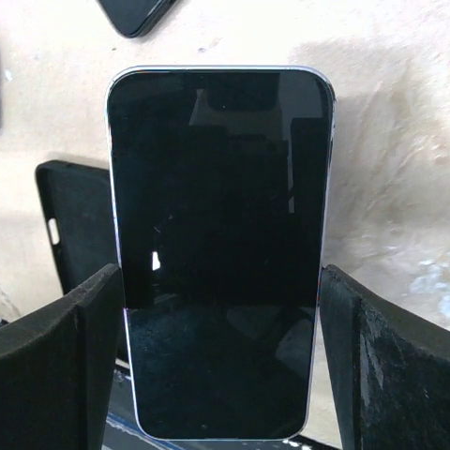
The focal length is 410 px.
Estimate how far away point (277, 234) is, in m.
0.137
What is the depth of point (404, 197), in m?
0.159
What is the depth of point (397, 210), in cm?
16.3
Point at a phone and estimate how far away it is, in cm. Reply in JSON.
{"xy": [220, 234], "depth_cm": 13.7}
